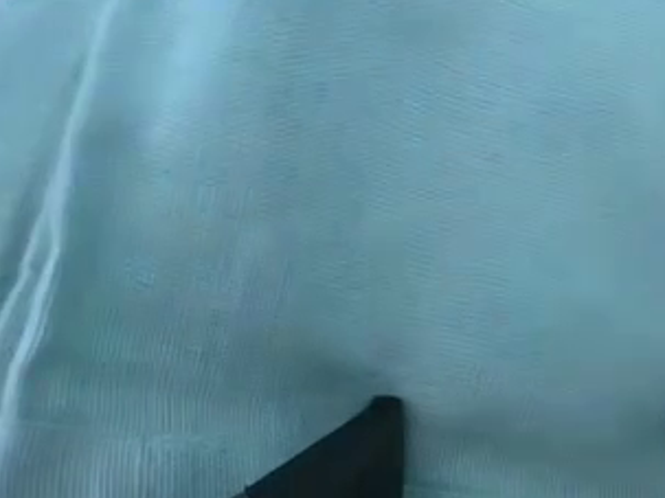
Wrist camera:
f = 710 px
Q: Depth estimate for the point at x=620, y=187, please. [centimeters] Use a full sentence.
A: The distance between the lens and the point at x=620, y=187 is 10.7 cm.
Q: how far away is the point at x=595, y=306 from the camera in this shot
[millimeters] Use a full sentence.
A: Measured from the camera, the point at x=595, y=306 is 105 mm away.
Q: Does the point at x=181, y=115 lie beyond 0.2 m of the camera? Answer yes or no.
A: no
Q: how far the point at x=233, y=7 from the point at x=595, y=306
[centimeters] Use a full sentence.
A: Between the point at x=233, y=7 and the point at x=595, y=306, the distance is 7.1 cm.
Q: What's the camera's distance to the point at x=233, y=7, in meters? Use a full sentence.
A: The point at x=233, y=7 has a depth from the camera of 0.114 m.
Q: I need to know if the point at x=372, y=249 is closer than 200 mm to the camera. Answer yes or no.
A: yes
